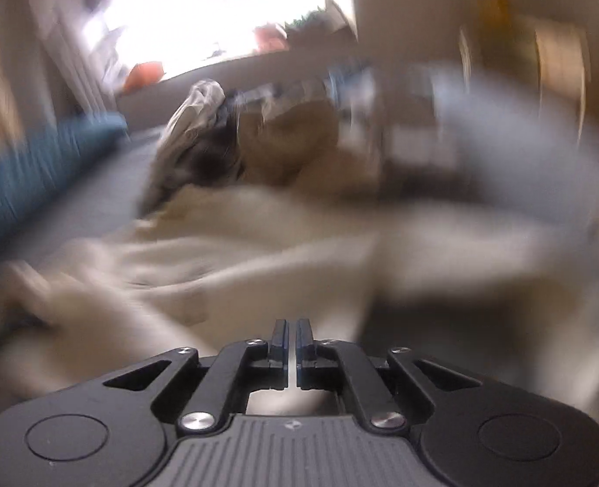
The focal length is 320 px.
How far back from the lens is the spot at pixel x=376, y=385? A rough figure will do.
About 7 centimeters
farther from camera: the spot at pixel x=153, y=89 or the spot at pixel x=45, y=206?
The spot at pixel x=153, y=89
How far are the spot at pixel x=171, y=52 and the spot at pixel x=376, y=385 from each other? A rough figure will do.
About 254 centimeters
